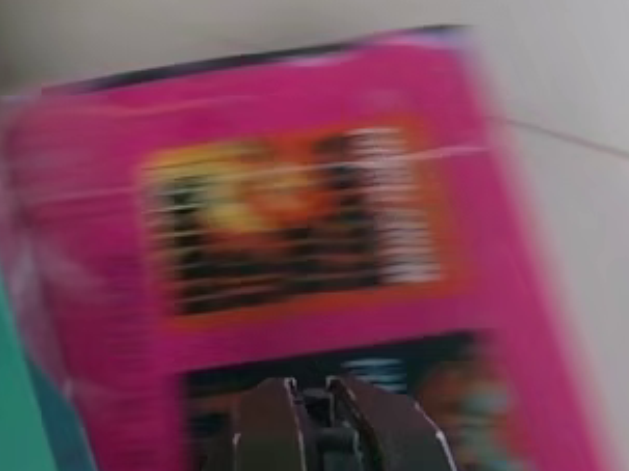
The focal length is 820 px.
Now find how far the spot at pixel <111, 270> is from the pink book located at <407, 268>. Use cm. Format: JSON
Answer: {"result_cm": 4.4}
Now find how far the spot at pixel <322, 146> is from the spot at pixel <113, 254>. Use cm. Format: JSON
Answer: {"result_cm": 3.8}
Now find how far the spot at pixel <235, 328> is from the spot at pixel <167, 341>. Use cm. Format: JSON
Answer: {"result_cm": 1.0}
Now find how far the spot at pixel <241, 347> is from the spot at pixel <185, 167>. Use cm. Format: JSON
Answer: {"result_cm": 3.1}
